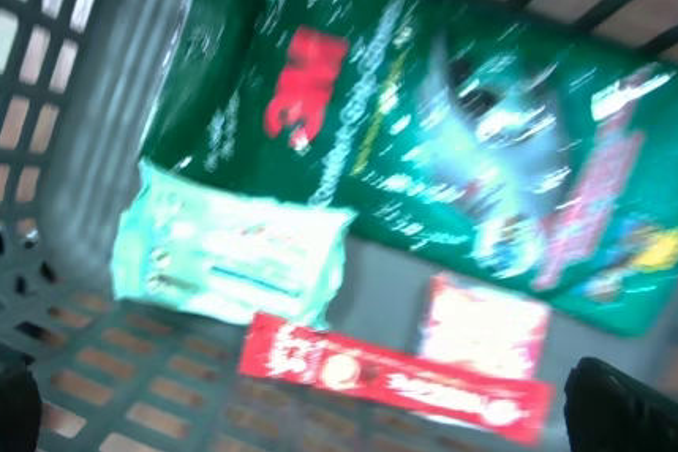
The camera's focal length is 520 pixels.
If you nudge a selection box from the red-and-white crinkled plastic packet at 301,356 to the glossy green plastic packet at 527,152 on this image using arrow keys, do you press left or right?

right

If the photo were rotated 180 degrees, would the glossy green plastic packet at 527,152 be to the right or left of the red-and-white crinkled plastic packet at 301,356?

left

